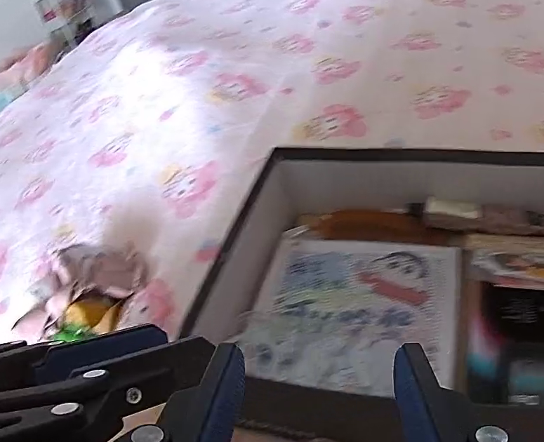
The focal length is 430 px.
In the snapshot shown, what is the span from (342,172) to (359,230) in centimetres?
5.9

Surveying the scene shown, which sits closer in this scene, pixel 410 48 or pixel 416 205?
pixel 416 205

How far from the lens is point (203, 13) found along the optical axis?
41.32 inches

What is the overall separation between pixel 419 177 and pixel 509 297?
0.469 feet

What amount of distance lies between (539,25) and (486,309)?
618 millimetres

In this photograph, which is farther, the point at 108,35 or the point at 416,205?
the point at 108,35

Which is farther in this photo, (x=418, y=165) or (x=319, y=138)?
(x=319, y=138)

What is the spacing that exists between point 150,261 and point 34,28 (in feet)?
8.15

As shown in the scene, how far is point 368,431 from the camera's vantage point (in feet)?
0.87

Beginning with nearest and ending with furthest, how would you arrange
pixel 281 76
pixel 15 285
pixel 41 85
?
pixel 15 285, pixel 281 76, pixel 41 85

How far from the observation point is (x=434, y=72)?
2.033ft

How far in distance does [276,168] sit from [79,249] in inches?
10.29

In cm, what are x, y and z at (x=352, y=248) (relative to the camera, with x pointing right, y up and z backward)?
(7.5, -2.6, -40.3)

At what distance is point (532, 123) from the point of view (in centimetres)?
48.2

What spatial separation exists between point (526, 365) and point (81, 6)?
293.9 centimetres

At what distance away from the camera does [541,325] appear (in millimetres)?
283

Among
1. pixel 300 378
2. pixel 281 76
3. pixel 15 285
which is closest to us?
pixel 300 378

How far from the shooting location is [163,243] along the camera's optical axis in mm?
512

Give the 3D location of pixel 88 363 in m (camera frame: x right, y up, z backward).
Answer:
(-0.070, -0.052, -0.147)

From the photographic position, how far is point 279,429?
0.32 meters

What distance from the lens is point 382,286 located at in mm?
361

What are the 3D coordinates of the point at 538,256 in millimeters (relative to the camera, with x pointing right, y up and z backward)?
(216, -27, -307)

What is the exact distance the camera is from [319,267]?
1.301 feet
